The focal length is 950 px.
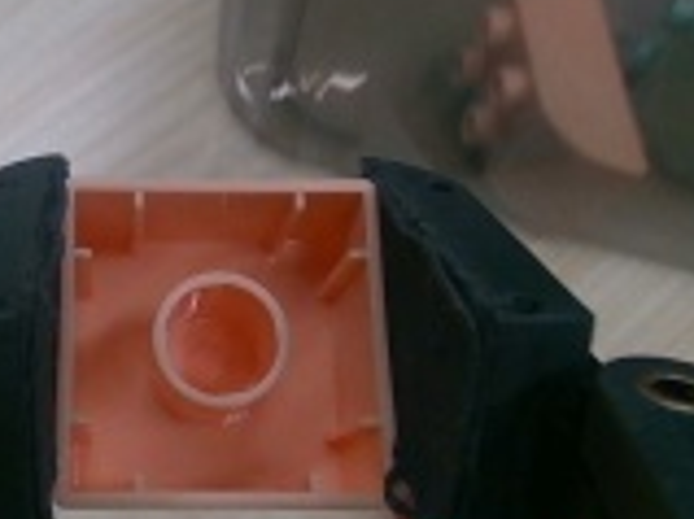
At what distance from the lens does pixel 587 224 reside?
0.235 metres

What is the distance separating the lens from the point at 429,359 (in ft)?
0.292

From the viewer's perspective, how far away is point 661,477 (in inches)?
2.74

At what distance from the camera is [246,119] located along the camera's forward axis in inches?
8.92

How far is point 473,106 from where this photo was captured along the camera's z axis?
0.653 feet

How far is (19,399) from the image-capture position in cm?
7.4

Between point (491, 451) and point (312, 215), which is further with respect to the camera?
point (312, 215)

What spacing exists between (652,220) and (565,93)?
0.167 ft

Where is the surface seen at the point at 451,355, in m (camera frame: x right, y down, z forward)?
(0.008, 0.008, 0.085)

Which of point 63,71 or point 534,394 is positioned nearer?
point 534,394

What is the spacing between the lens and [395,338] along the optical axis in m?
0.097

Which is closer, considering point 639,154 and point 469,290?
point 469,290

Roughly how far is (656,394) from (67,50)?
18.8 centimetres

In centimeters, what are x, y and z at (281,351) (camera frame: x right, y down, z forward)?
(-0.7, 0.9, 9.7)

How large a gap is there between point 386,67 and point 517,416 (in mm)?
118

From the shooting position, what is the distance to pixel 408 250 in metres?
0.095

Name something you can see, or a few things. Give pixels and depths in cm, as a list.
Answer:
- orange block [220,333]: 10.3 cm
